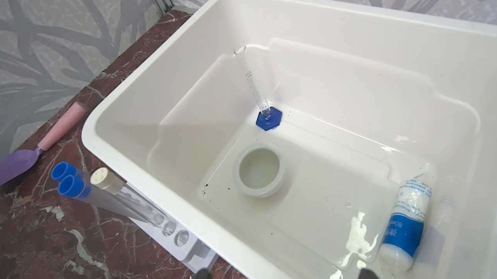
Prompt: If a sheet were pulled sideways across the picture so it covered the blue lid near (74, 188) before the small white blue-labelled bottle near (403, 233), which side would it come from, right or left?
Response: left

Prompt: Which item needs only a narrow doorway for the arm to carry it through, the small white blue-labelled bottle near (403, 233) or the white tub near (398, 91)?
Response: the small white blue-labelled bottle

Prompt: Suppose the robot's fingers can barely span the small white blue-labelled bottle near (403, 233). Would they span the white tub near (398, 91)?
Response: no

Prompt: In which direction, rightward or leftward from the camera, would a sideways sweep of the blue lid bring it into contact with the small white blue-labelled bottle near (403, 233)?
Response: rightward

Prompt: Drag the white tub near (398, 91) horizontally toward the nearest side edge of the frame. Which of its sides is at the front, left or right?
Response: right

